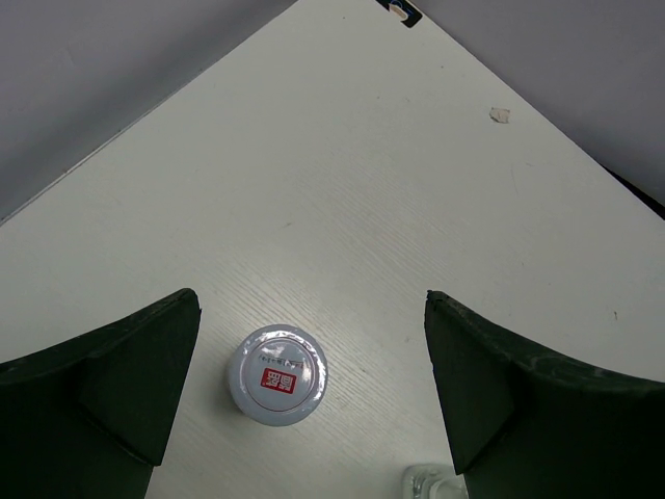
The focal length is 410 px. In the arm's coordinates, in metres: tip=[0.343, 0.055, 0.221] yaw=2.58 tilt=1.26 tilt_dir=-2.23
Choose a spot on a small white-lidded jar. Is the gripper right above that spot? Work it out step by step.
Small white-lidded jar: at (277, 374)
Going straight down, the gripper lands at: (262, 341)
Error right in the picture ≈ 0.011 m
Error up in the picture ≈ -0.019 m
Picture right, in the arm's axes = (cos(yaw), sin(yaw)) = (cos(2.58), sin(2.58)) = (-0.846, 0.533)
Picture up, in the arm's axes = (-sin(yaw), cos(yaw)) = (-0.533, -0.846)
Move = error right · picture right + error up · picture up = 0.011 · (-0.846, 0.533) + (-0.019) · (-0.533, -0.846) = (0.001, 0.022) m
Goal = tip + move = (0.343, 0.055) + (0.001, 0.022) = (0.344, 0.077) m
Distance to move = √(0.001² + 0.022²) = 0.022 m
Lined up (within 0.02 m)? 0.022 ≥ 0.02, so no
